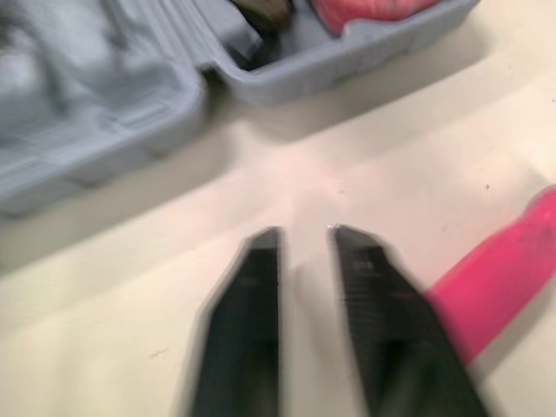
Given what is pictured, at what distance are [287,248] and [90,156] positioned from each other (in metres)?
0.07

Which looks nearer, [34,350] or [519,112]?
[34,350]

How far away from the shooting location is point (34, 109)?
4.64 inches

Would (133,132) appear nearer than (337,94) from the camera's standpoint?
Yes

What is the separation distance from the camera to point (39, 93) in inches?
4.72

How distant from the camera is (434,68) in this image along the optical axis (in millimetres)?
141

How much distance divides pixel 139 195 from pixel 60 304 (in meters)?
0.04

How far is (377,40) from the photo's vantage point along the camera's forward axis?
129 mm

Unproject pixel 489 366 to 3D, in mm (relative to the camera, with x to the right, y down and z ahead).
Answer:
(62, 46, 100)

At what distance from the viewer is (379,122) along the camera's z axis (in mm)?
132

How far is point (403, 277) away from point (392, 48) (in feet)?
0.33

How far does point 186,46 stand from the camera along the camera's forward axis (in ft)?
0.42

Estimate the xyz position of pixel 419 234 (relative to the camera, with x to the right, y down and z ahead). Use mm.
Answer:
(48, 9, 115)

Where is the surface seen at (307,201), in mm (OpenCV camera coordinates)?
(10, -3, 120)

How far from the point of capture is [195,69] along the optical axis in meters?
0.12

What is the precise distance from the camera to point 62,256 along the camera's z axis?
0.11 m

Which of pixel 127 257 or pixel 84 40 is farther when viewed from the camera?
pixel 84 40

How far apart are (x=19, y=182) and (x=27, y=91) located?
0.04 meters

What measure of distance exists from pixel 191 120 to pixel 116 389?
0.09m

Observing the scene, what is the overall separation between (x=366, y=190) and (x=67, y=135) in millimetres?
105

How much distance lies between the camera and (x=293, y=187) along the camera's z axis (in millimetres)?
122
